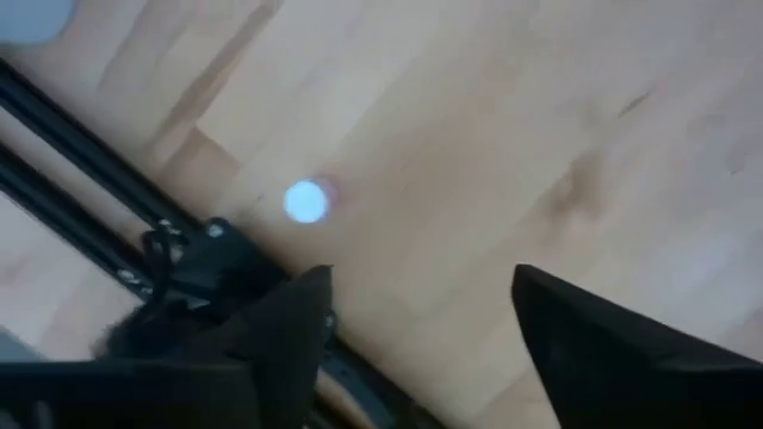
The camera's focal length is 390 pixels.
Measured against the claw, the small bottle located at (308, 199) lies left.
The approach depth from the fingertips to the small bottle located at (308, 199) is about 13 centimeters.
